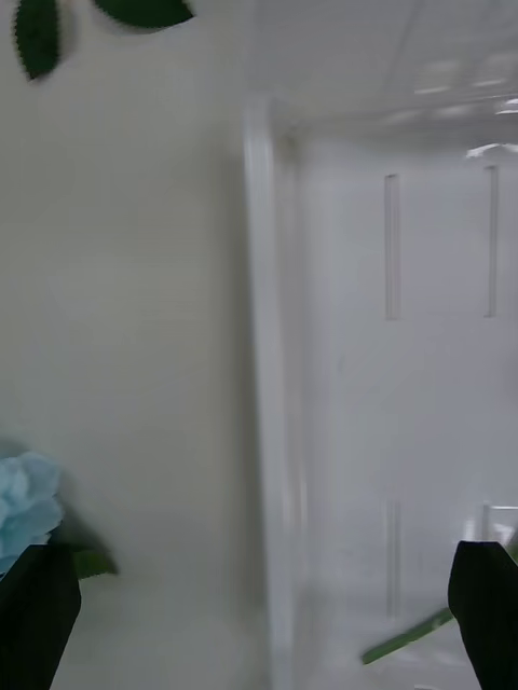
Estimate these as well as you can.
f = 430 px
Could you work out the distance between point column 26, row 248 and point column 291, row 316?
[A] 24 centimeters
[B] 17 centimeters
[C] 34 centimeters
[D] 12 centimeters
B
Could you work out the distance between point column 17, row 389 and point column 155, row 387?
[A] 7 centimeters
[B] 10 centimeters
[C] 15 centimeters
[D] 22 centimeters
B
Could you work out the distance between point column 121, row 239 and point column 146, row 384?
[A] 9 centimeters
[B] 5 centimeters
A
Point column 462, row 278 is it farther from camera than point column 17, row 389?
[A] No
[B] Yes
A
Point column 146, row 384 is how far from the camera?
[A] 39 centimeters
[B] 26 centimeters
B
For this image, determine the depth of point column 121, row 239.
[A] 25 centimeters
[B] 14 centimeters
A
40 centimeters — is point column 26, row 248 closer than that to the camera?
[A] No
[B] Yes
B
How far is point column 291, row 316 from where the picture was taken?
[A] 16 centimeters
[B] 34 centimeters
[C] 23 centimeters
C
